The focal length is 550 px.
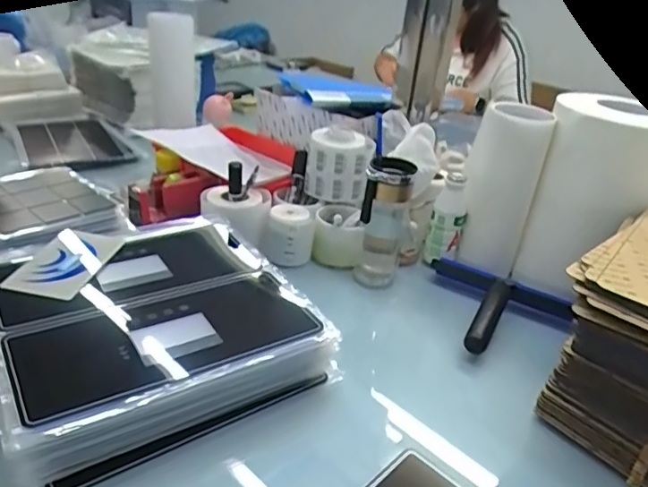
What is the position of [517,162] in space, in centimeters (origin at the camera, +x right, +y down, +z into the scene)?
(28.2, -11.8, 79.4)

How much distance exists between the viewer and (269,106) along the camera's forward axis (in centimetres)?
105.8

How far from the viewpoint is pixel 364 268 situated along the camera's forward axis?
803mm

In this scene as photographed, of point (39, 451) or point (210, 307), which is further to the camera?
point (210, 307)

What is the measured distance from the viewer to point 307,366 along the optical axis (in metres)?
0.586

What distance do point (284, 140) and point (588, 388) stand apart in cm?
69.4

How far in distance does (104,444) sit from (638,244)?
565mm

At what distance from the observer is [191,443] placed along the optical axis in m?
0.513

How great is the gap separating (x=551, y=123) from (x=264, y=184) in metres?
0.432

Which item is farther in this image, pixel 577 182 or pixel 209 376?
pixel 577 182

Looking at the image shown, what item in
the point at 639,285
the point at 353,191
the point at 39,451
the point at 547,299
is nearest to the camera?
the point at 39,451

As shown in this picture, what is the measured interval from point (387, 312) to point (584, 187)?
1.186 feet

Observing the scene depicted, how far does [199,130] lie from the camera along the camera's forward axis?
1.121 metres

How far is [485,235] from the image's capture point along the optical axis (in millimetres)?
848

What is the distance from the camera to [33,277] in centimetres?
60.9

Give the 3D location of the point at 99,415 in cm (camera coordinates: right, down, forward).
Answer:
(-18.5, 14.2, 45.1)

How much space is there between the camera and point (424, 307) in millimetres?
924

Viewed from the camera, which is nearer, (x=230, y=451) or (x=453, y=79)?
(x=230, y=451)

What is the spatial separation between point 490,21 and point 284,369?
149.6 centimetres

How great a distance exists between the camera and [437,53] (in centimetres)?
92.8

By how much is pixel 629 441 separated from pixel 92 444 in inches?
20.16

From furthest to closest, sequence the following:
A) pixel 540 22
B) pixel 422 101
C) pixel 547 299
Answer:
1. pixel 540 22
2. pixel 422 101
3. pixel 547 299

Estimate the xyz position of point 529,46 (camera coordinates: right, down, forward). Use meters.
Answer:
(0.712, -0.684, 1.894)
